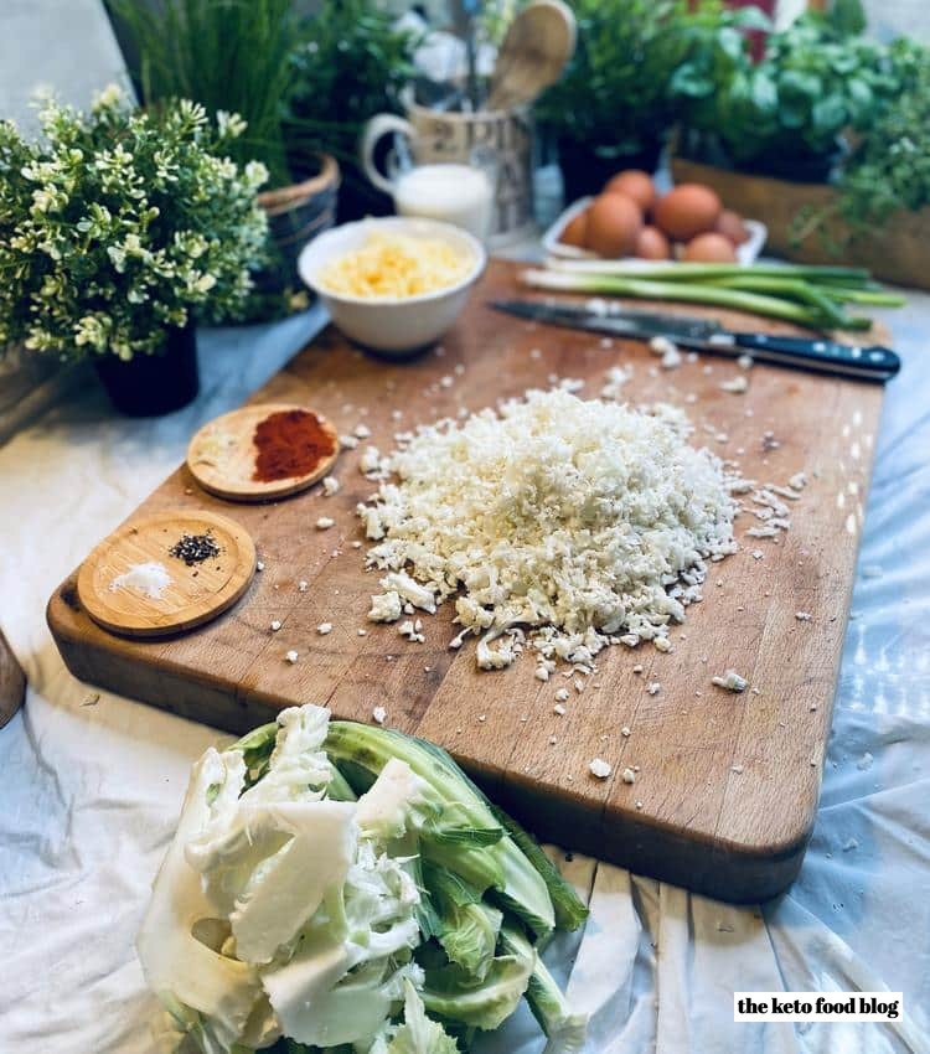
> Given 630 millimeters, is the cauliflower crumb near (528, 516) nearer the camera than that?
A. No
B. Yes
A.
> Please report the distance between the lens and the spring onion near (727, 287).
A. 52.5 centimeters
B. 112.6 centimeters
B.
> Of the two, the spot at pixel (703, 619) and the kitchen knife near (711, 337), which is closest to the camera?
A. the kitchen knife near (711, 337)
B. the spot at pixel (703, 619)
B.
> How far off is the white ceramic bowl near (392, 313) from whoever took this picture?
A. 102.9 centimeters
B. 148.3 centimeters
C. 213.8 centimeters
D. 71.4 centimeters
A.
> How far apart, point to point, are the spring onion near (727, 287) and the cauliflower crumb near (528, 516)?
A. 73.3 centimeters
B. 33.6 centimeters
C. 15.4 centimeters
B.
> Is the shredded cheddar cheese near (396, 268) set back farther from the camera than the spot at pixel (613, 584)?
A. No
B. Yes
B.
